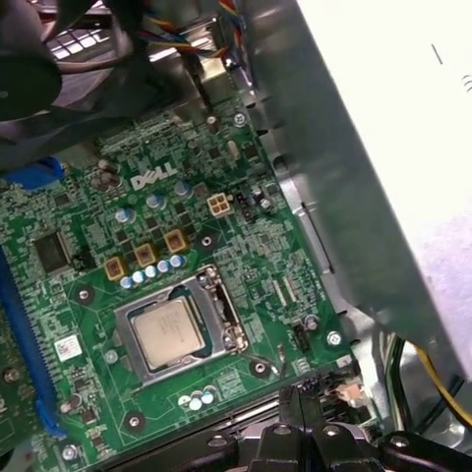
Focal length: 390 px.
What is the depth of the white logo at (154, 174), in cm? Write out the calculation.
True size ≈ 2.5 cm
Opposite edges: (131, 185), (172, 167)
Apparent size = √((172 - 131)² + (185 - 167)²) = 45 px
Distance = focal length · true size / apparent size = 390 · 2.5 / 45 = 21.7 cm
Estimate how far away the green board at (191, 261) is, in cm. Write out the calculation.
True size ≈ 15.8 cm
Opposite edges: (34, 326), (294, 220)
Apparent size = √((294 - 34)² + (326 - 220)²) = 281 px
Distance = focal length · true size / apparent size = 390 · 15.8 / 281 = 21.9 cm
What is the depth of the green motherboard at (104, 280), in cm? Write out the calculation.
True size ≈ 15.5 cm
Opposite edges: (62, 177), (168, 434)
Apparent size = √((168 - 62)² + (434 - 177)²) = 278 px
Distance = focal length · true size / apparent size = 390 · 15.5 / 278 = 21.7 cm
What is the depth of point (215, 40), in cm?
19.0
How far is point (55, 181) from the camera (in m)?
0.221
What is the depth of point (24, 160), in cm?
16.6
